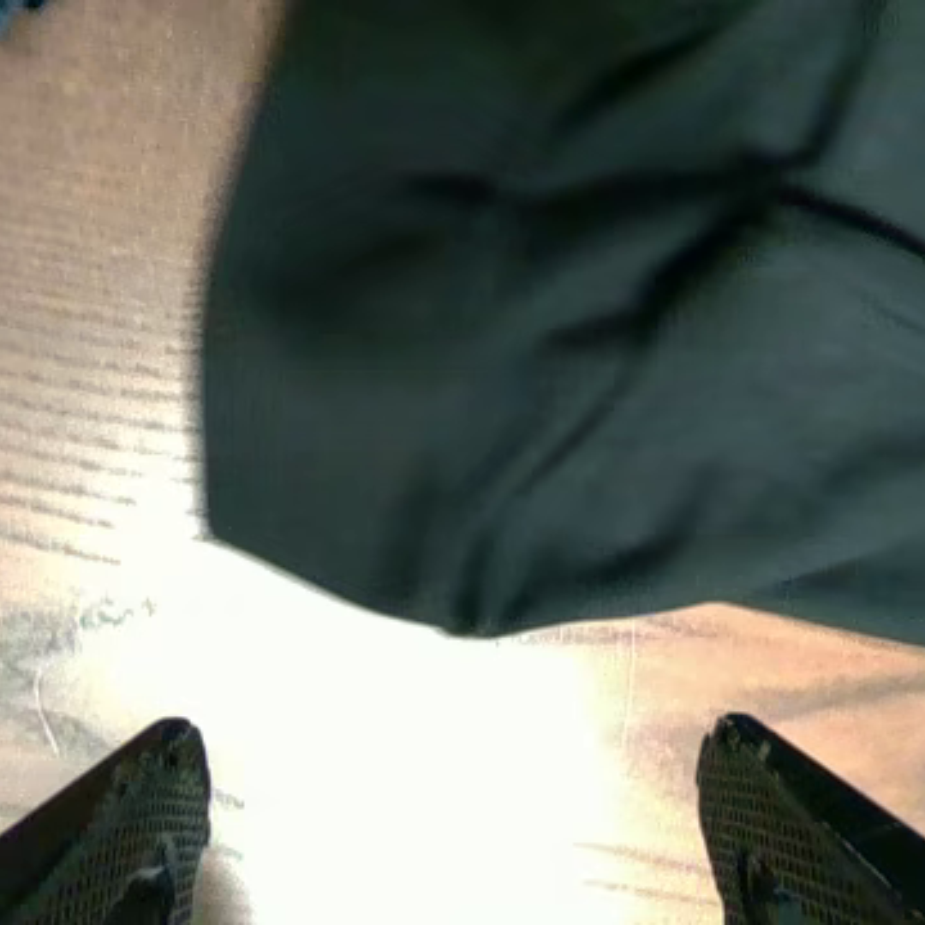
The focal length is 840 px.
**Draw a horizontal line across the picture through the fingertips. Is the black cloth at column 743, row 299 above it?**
yes

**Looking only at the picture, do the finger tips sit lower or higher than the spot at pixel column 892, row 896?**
higher

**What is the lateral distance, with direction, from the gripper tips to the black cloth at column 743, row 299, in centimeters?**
right by 7.6

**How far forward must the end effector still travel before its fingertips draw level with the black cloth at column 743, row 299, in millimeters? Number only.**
144

